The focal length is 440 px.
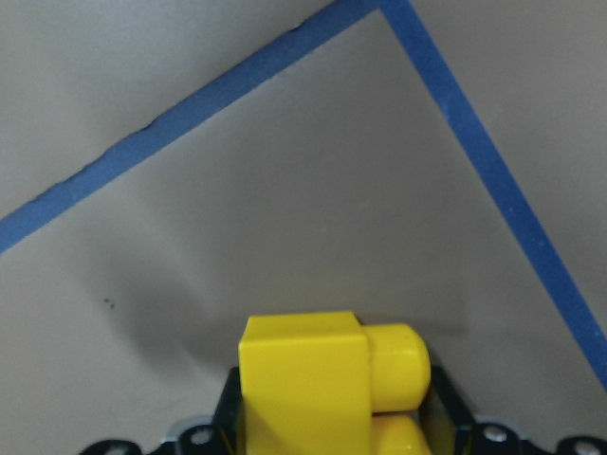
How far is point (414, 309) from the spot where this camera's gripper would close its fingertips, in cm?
3.9

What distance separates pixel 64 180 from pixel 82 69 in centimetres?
4.0

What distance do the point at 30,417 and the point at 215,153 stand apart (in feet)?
0.40

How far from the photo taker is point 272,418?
0.415ft

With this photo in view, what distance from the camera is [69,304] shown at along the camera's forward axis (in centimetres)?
16.1

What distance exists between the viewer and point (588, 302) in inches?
6.32

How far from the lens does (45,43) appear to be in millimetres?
154

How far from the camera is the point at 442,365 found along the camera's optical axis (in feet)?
0.53

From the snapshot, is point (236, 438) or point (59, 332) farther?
point (59, 332)

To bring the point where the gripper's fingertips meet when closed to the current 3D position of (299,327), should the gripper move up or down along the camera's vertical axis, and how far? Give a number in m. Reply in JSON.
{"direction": "up", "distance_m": 0.027}

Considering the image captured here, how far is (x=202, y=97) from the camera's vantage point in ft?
0.51

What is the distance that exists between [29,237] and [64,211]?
1.6cm

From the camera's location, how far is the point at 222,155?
157 millimetres

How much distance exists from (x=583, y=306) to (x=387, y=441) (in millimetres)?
89

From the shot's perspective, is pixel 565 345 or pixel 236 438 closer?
pixel 236 438

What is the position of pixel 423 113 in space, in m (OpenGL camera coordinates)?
(0.042, 0.041, -0.156)

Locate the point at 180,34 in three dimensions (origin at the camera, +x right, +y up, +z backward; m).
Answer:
(-0.044, 0.068, -0.154)

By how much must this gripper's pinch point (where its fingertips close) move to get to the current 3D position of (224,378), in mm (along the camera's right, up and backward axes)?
(-43, 2, -3)

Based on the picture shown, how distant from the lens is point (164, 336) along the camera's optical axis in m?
0.16

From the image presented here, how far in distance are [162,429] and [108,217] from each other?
82mm

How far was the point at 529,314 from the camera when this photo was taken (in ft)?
0.53

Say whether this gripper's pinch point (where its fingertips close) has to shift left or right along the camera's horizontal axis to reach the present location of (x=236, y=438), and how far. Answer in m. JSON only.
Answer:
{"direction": "left", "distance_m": 0.032}

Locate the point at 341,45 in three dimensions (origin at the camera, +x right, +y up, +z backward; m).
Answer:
(0.013, 0.065, -0.154)

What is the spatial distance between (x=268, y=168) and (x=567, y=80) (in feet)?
0.36
